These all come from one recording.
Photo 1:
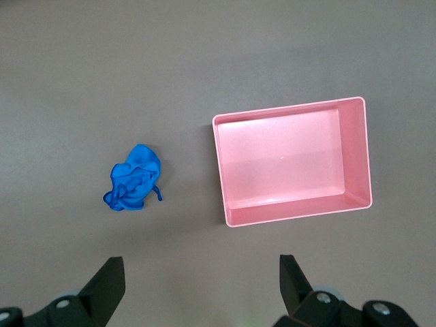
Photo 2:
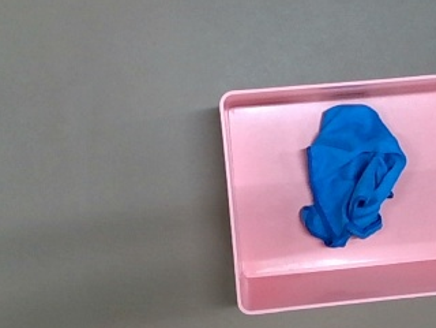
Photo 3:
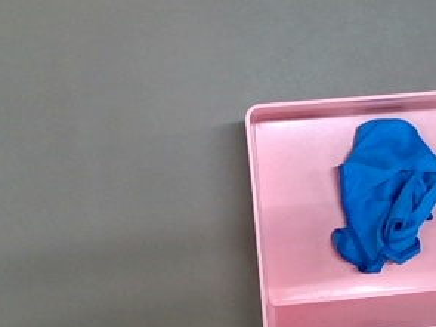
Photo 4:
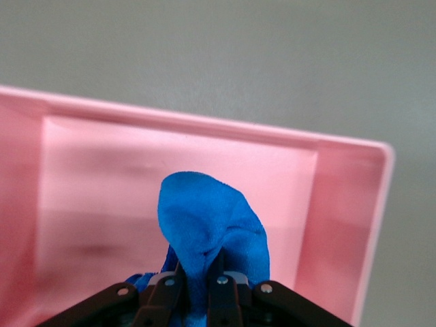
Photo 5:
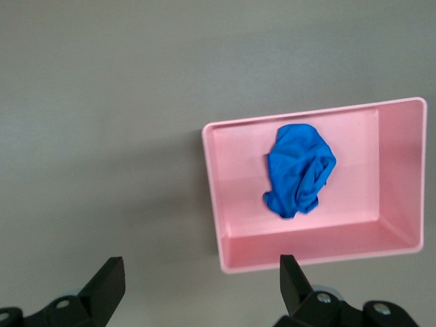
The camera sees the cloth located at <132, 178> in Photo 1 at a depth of 61.3 centimetres.
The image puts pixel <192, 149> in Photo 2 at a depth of 65.4 centimetres.
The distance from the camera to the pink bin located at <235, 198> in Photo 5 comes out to 50.1 centimetres.
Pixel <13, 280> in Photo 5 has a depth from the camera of 54.2 centimetres.
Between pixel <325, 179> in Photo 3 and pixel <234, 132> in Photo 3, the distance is 11.8 centimetres.
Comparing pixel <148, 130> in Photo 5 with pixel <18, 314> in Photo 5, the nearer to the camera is pixel <18, 314> in Photo 5.
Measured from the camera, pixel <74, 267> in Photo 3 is 66.6 centimetres away.
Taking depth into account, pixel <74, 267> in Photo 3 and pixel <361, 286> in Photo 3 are 33.3 centimetres apart.
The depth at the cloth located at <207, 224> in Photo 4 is 13.3 centimetres.
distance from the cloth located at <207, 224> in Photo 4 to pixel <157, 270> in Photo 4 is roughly 19.5 centimetres
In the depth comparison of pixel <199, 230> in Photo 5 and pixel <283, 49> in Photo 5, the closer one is pixel <283, 49> in Photo 5.
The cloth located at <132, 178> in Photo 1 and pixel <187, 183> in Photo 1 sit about 12.8 centimetres from each other.
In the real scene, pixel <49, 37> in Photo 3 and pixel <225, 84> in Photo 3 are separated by 20.1 centimetres, point to point.
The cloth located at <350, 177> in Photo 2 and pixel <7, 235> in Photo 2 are 42.6 centimetres apart.
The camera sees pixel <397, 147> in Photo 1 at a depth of 65.3 centimetres.
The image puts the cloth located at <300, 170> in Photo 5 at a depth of 45.3 centimetres.
